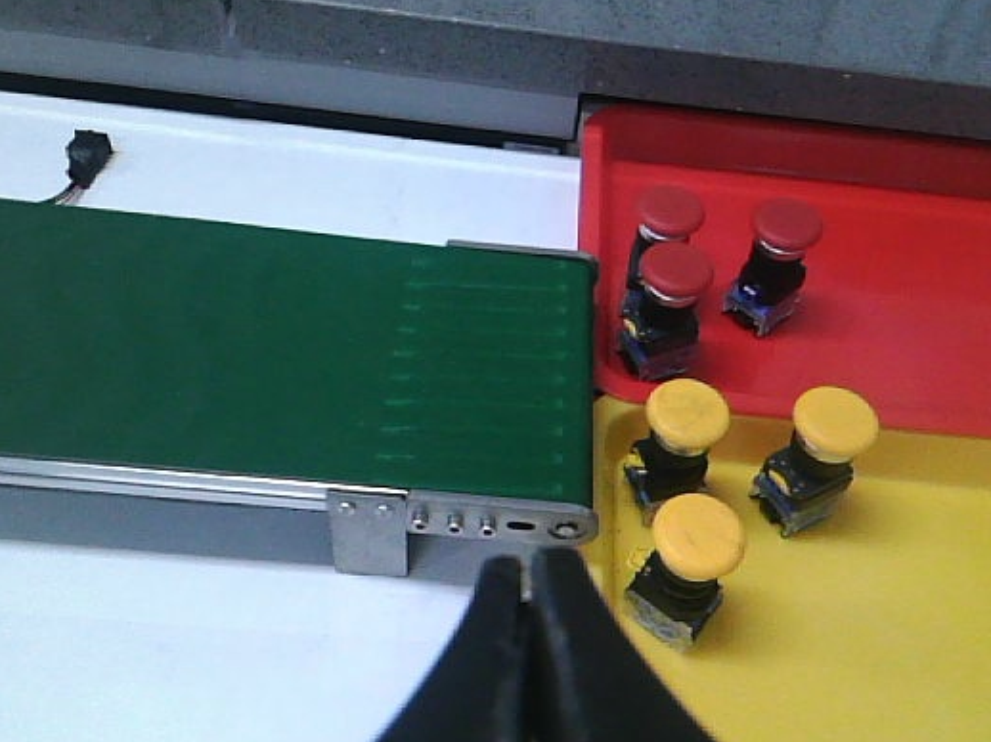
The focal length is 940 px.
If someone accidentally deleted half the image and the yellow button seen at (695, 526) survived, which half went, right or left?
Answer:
left
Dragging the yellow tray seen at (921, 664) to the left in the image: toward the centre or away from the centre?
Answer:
toward the centre
